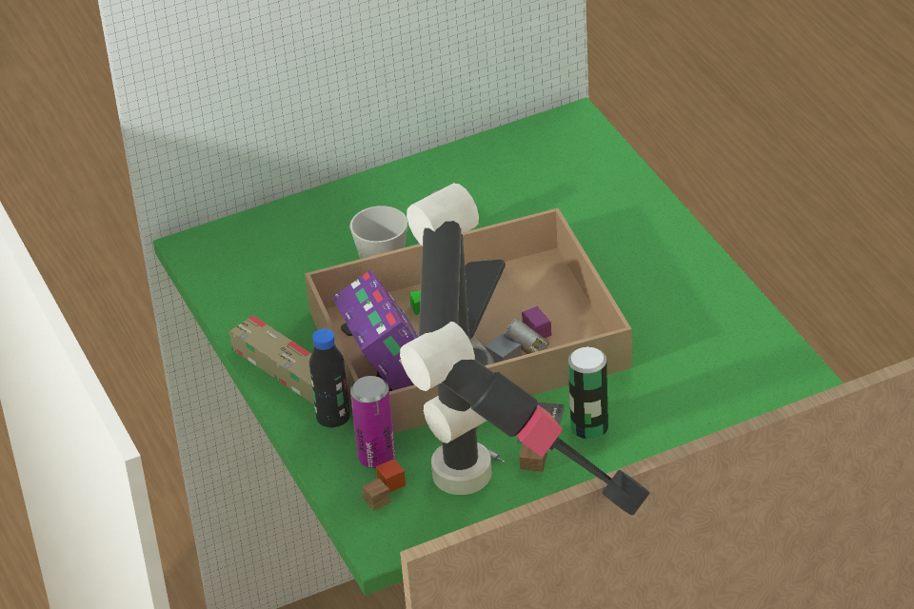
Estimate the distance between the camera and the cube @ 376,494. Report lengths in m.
3.48
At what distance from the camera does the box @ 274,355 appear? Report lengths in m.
3.69
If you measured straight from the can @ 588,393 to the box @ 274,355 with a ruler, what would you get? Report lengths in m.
0.48
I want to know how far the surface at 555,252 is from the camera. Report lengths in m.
3.89
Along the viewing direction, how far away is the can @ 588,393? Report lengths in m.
3.51
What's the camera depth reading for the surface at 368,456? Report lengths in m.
3.54
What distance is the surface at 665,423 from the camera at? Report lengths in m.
3.59
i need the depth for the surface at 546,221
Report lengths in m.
3.85
